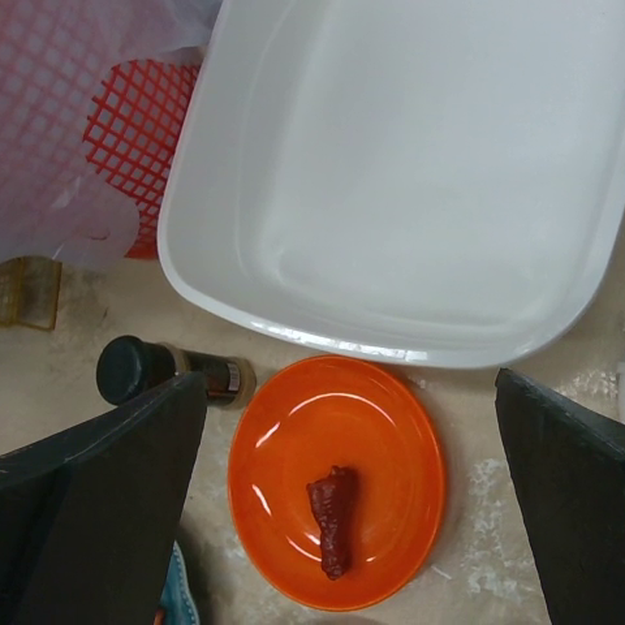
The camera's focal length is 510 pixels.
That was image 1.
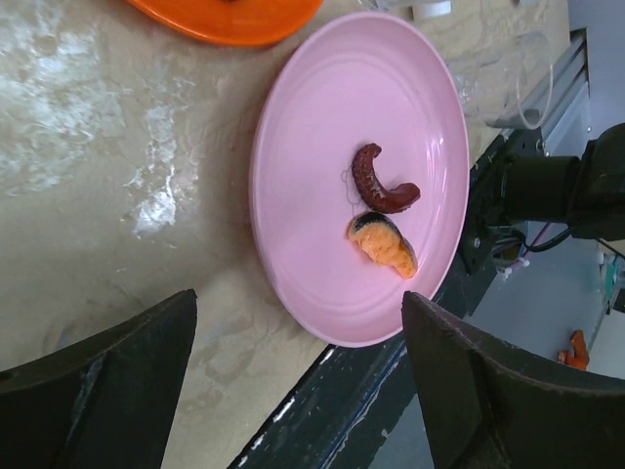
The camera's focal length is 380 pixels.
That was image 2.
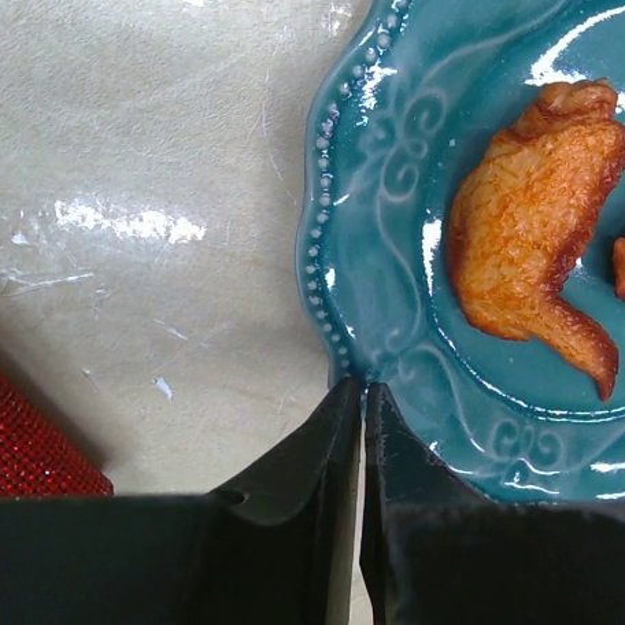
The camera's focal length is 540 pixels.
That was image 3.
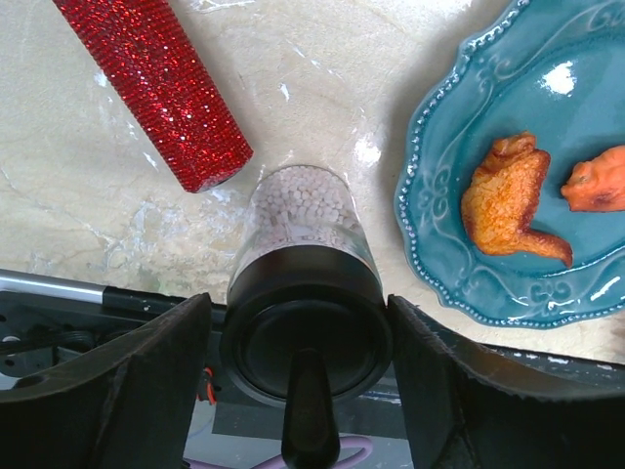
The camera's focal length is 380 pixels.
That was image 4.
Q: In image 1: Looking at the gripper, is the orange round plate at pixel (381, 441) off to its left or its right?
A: Right
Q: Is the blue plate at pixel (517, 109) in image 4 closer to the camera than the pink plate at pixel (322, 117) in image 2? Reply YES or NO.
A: YES
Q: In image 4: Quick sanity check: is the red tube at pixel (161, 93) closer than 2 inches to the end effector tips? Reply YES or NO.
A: NO
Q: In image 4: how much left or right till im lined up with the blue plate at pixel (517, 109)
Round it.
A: 4 inches right
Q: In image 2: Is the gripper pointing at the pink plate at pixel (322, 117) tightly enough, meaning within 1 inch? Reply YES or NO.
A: YES
